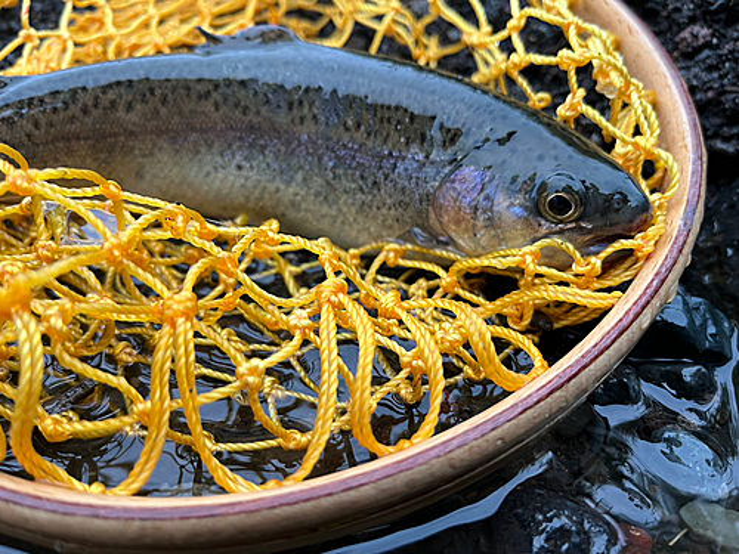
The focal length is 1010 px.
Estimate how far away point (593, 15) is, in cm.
36.3
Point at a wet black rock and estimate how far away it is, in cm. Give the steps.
Location: (688, 333)
Edges: (642, 339), (730, 328)
Size in the image = √((730 - 642)² + (339 - 328)²) = 89 px
True size ≈ 3.0 cm
Depth = focal length · true size / size in the image = 1010 · 3.0 / 89 = 34.0 cm
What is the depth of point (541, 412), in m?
0.27
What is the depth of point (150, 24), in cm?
40.6
